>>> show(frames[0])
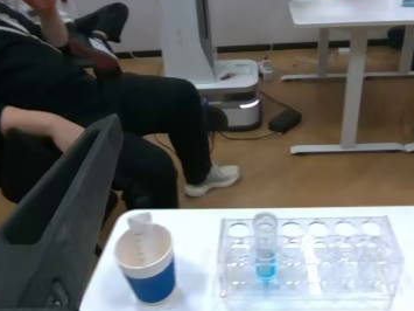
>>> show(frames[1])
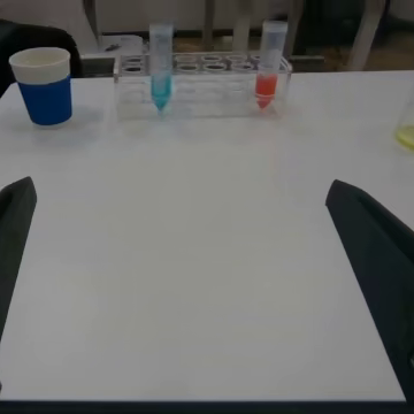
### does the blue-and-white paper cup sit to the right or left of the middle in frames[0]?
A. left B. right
A. left

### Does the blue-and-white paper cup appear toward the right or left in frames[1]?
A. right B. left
B. left

